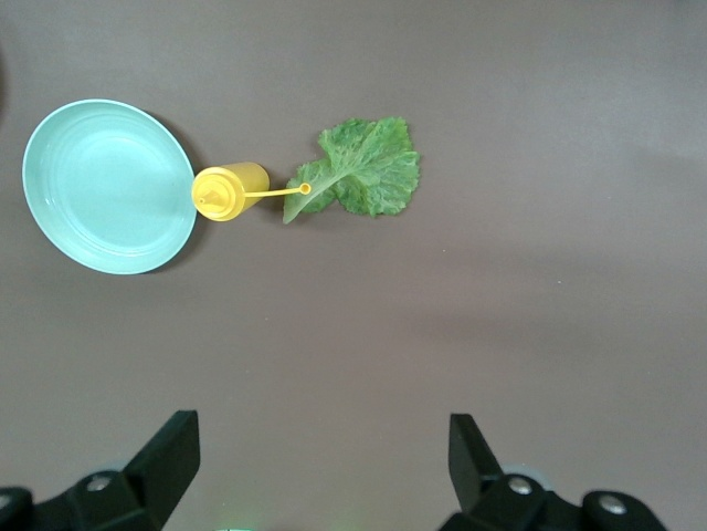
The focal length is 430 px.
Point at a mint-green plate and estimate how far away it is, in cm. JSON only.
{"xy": [106, 174], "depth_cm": 50.3}
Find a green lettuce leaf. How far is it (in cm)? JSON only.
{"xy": [369, 170], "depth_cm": 48.8}
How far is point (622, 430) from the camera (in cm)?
60.3
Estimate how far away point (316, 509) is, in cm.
64.3
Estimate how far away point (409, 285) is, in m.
0.545
